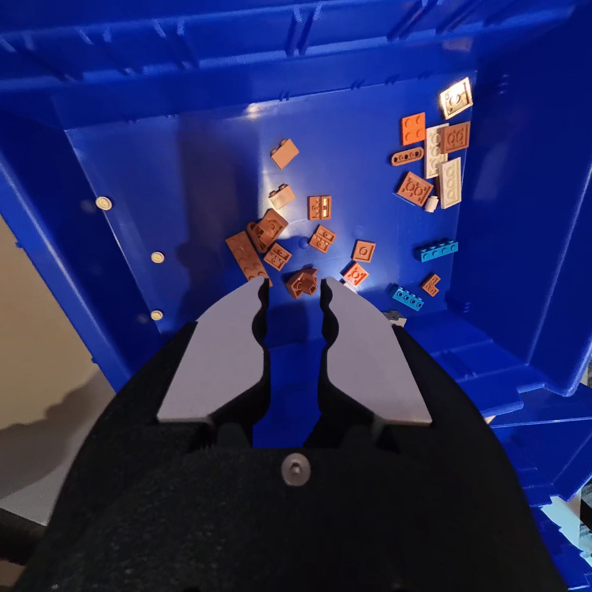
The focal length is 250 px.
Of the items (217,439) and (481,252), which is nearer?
(217,439)

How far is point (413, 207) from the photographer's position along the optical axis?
197 millimetres

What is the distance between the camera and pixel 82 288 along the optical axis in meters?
0.138

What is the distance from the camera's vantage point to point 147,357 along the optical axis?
0.605 ft

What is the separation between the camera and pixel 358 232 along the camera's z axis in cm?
19.9

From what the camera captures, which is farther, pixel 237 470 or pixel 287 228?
pixel 287 228

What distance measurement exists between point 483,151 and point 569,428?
0.519 m

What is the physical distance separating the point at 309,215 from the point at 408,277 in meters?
0.108

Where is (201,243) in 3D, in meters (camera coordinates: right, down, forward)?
(-0.069, -0.039, 0.183)

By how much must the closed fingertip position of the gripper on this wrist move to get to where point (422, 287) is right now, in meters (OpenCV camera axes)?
(0.114, 0.001, 0.078)

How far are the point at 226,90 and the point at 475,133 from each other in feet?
0.558

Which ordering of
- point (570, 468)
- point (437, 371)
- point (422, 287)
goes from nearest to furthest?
point (437, 371)
point (422, 287)
point (570, 468)

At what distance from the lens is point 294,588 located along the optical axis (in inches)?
1.46

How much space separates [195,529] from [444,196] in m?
0.226

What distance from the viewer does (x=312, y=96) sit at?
15.7cm

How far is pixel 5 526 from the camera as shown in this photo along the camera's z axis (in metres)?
1.135

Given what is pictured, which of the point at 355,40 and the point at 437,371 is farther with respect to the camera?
the point at 355,40

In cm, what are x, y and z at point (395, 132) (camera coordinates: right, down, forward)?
(6.9, -11.4, 17.3)

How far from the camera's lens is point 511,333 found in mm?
184

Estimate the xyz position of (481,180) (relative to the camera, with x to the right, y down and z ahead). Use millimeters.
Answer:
(135, -84, 180)

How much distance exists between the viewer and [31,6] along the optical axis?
0.068 meters

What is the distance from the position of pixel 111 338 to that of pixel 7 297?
0.101 meters

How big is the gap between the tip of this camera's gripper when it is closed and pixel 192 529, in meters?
0.114

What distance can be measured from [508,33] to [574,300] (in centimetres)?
14.7

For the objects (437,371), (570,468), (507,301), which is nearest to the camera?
(437,371)

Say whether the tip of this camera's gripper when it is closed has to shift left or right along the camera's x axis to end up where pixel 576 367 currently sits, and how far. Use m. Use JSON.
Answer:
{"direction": "right", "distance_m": 0.172}

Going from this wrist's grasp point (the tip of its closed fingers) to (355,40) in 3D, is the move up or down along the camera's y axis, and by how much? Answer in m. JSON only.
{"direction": "up", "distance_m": 0.105}
